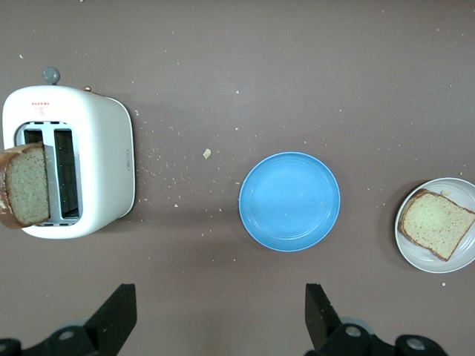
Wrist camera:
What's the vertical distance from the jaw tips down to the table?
Around 41.6 cm
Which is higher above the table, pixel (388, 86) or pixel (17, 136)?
Pixel (17, 136)
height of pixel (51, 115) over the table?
Around 16.1 cm
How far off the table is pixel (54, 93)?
Around 16.0 cm
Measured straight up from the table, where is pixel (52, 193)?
Around 15.8 cm
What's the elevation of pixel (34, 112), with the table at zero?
Around 16.2 cm
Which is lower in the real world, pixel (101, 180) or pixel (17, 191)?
Pixel (101, 180)
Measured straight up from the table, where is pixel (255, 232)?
Around 1.6 cm
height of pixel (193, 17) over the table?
Around 0.0 cm
